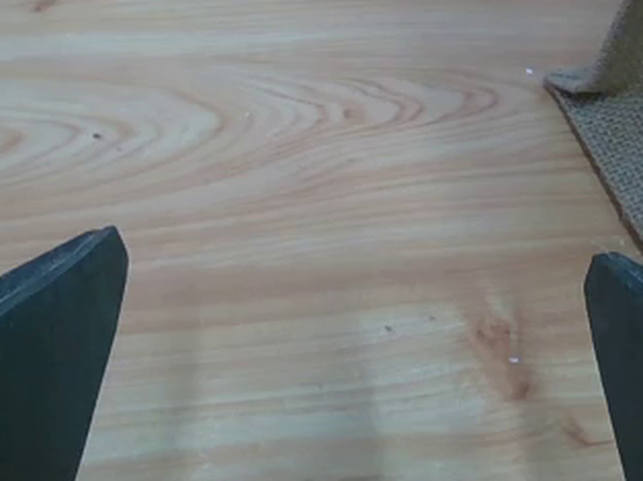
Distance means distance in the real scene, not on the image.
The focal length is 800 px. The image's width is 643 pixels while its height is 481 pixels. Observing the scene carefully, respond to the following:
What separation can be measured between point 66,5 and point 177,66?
0.174 feet

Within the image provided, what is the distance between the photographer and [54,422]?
0.123m

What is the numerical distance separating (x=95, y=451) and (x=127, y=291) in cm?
4.7

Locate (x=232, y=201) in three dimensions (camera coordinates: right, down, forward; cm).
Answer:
(-2.9, -1.3, 26.0)

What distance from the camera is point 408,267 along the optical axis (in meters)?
0.251

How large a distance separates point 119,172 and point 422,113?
0.107 m

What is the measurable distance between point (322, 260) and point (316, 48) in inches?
3.59

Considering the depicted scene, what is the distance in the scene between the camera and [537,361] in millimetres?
237

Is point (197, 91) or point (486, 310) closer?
point (486, 310)

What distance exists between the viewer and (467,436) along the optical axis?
0.225m

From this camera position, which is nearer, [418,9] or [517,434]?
[517,434]

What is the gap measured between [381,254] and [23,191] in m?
0.115

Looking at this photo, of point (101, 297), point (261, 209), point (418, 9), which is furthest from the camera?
point (418, 9)

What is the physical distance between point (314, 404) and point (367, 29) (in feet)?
0.490

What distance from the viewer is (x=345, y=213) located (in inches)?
10.24

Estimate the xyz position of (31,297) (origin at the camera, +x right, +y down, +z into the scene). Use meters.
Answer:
(-0.039, 0.008, 0.112)

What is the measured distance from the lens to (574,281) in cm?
25.1

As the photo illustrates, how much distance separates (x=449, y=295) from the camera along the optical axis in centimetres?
24.7

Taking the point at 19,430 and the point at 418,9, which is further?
the point at 418,9

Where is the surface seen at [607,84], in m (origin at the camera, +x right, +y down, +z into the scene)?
(0.100, -0.054, 0.270)

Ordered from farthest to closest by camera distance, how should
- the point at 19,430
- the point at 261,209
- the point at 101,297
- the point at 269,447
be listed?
1. the point at 261,209
2. the point at 269,447
3. the point at 101,297
4. the point at 19,430

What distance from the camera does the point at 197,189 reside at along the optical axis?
10.31 inches

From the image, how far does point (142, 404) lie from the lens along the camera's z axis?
225 millimetres
